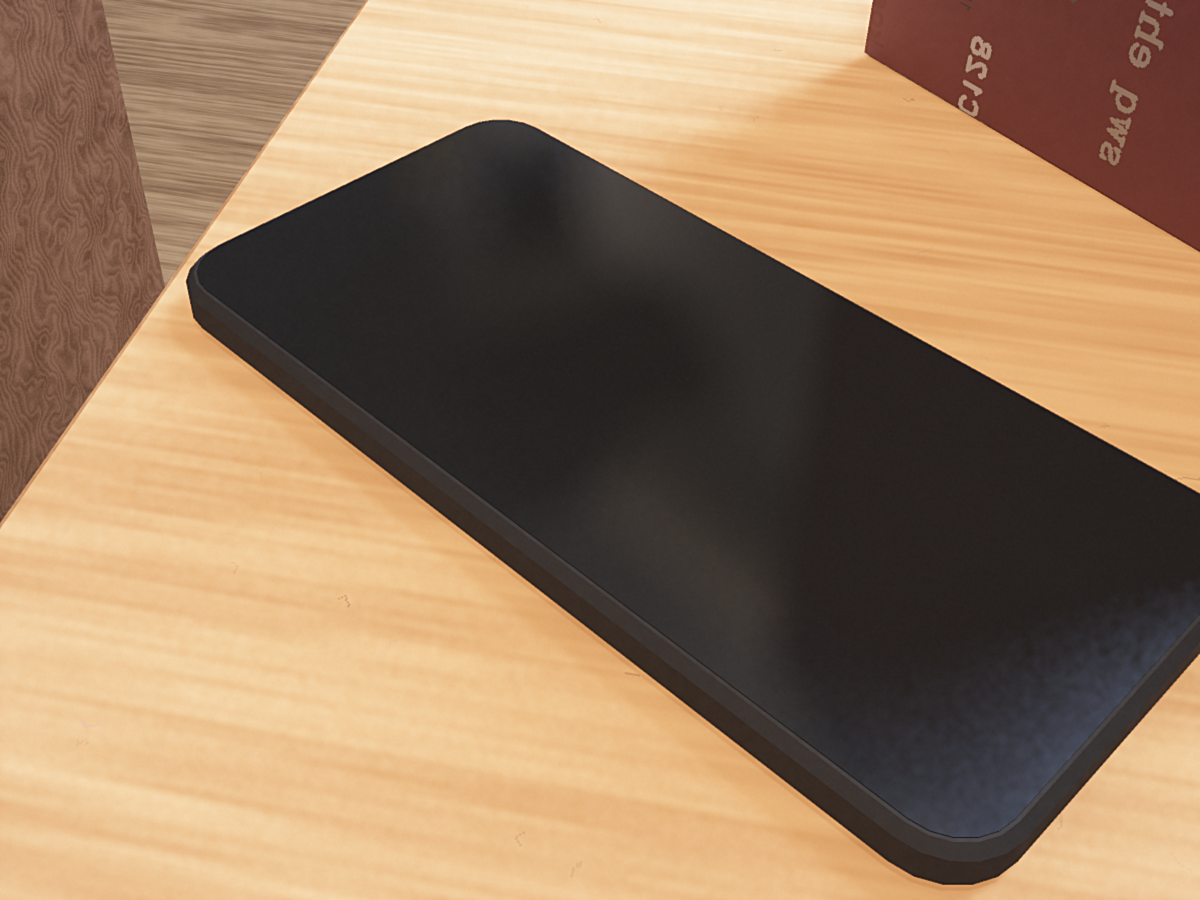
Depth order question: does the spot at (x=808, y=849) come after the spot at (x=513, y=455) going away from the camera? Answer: no
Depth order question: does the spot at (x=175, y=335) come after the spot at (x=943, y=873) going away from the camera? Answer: yes
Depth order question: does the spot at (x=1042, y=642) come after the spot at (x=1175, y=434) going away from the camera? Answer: no
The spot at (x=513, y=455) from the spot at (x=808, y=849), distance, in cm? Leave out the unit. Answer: 7
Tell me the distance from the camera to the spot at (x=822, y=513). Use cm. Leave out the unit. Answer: 20
